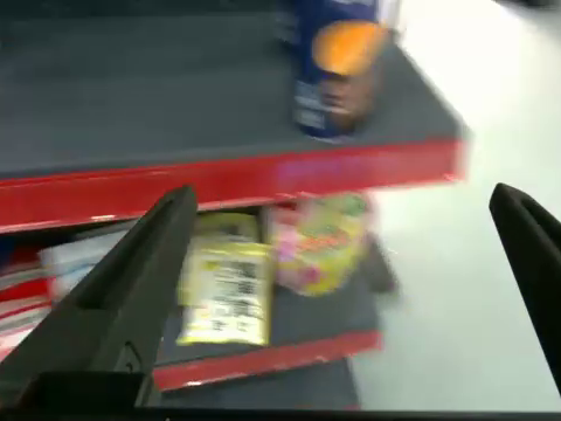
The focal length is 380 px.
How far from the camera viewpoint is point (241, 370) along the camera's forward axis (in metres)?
0.650

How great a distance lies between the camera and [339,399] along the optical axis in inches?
37.35

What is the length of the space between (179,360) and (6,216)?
40.6cm

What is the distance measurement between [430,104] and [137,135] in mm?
261

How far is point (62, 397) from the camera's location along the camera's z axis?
6.4 centimetres

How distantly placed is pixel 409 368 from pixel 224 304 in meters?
0.709

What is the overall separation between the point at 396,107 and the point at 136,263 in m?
0.311

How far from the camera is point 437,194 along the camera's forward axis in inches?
58.49

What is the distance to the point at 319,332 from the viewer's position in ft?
2.146

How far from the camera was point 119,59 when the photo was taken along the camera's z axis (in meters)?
0.418

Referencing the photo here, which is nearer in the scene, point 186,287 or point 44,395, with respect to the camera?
point 44,395

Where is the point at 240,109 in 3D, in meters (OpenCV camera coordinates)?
(-0.035, -0.090, 0.347)

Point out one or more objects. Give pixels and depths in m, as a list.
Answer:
- blue can [337, 64]: 0.257 m

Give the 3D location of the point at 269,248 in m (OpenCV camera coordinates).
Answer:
(-0.018, 0.072, 0.728)

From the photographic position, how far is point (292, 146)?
30.7 centimetres

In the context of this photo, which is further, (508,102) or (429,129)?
(508,102)

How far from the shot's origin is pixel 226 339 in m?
0.627

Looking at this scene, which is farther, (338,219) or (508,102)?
(508,102)
